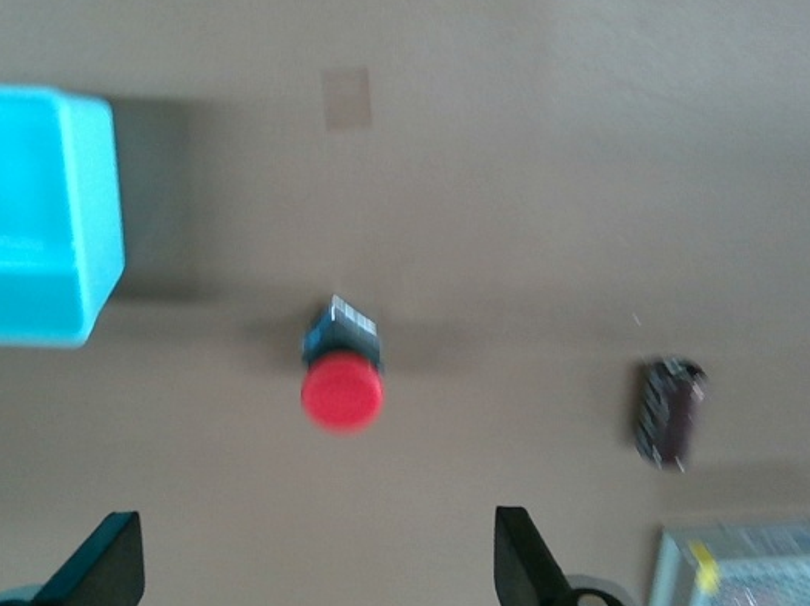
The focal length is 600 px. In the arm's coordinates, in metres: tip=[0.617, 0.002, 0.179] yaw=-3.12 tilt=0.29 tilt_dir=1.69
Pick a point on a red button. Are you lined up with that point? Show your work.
Red button: at (343, 384)
Going straight down, the gripper lands at: (330, 287)
Offset right in the image ~ 0.007 m
Offset up in the image ~ -0.020 m
Image right, in the arm's axes = (cos(yaw), sin(yaw)) = (cos(-3.12), sin(-3.12)) = (-1.000, -0.022)
Image up, in the arm's axes = (-sin(yaw), cos(yaw)) = (0.022, -1.000)
Move = offset right * image right + offset up * image up = 0.007 * (-1.000, -0.022) + (-0.020) * (0.022, -1.000) = (-0.007, 0.020) m
Target = tip + move = (0.617, 0.002) + (-0.007, 0.020) = (0.610, 0.022) m
Distance to move = sqrt((-0.007)**2 + 0.020**2) = 0.021 m
Lined up (within 0.02 m)? 0.021 >= 0.02, so no
